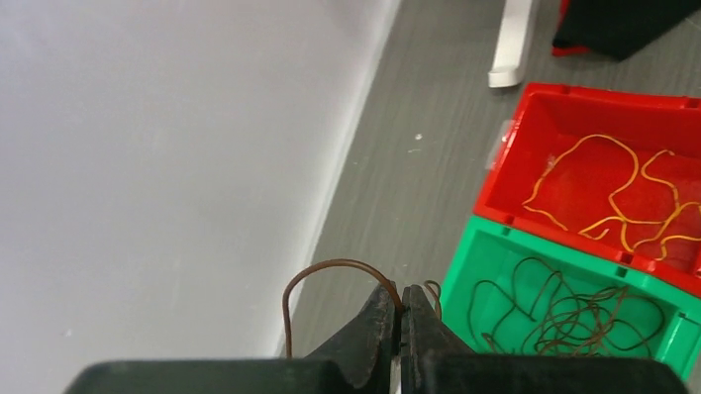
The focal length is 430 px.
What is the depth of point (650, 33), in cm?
37.5
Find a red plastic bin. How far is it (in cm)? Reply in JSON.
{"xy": [699, 261], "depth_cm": 28.8}
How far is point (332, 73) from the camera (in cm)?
55.6
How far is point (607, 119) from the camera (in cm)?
33.7
